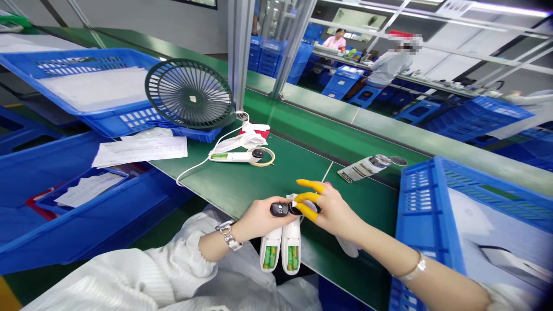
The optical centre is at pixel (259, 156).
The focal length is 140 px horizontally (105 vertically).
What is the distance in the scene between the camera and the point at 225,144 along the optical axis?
1.380 ft

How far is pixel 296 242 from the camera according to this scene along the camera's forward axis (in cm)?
25.3

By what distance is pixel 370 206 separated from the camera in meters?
0.358

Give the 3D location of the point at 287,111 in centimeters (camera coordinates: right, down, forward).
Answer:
(14.8, -31.2, 70.8)

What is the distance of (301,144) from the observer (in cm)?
50.2

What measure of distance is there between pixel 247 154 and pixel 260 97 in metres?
0.609

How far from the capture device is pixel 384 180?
1.563 ft

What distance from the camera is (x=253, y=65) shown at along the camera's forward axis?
8.891 feet

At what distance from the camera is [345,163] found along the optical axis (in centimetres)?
45.7

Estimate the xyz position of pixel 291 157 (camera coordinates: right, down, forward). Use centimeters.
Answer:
(10.2, 0.2, 43.4)

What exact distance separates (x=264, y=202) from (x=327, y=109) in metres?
0.760

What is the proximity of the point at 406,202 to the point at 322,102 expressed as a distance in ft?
2.400

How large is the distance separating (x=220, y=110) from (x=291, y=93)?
722 millimetres

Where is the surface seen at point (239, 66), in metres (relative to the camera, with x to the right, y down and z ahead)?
(-0.056, -0.331, 0.372)

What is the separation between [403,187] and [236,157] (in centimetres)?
51.4

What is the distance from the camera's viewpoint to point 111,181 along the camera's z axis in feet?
2.198

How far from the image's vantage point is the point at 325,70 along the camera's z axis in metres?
3.326

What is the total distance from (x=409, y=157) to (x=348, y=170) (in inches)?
15.90
